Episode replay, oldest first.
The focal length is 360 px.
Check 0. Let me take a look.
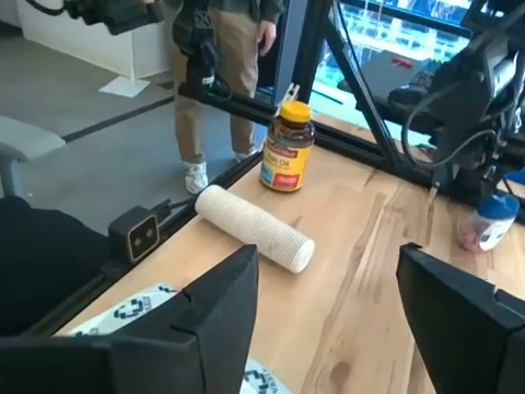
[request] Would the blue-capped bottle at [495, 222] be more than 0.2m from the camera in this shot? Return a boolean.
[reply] true
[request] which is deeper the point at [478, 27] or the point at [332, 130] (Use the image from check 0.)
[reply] point at [332, 130]
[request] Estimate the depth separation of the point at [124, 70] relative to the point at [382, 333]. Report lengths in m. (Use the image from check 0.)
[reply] 2.68
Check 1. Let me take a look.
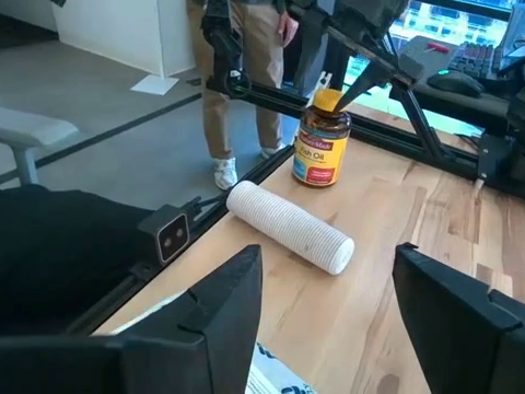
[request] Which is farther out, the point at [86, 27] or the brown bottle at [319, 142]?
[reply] point at [86, 27]
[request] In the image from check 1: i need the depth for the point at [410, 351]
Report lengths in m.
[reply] 0.33
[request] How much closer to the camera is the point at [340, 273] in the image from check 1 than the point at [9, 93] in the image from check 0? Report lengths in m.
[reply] 2.10
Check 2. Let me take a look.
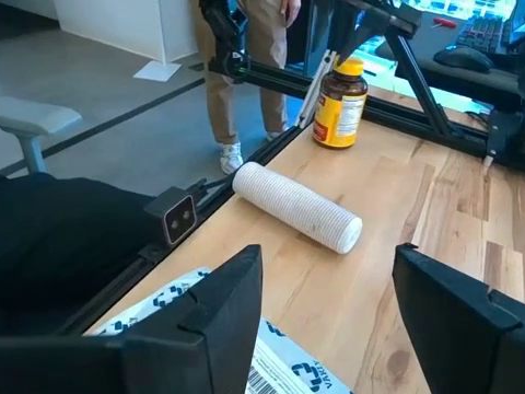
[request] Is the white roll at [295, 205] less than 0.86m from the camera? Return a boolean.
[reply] true
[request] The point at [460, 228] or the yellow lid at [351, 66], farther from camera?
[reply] yellow lid at [351, 66]
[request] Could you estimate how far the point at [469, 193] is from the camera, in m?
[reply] 0.50
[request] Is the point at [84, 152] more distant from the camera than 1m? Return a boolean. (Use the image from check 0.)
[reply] true
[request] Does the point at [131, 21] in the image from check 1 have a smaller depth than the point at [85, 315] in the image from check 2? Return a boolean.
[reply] false
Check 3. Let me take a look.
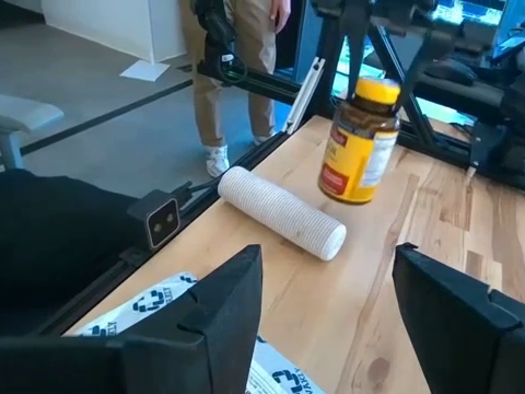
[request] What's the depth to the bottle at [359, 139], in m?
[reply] 0.36
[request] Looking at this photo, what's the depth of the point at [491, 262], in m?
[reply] 0.42
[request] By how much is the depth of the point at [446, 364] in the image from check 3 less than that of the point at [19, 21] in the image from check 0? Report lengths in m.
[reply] 3.37
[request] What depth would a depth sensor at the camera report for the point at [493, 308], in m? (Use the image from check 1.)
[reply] 0.06
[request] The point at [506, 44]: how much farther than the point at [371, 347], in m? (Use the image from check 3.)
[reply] 0.53
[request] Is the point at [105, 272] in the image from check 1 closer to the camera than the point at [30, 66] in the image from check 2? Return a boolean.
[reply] true
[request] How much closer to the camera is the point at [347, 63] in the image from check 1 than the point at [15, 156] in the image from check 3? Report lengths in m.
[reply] 0.19
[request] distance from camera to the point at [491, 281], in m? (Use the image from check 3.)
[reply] 0.40
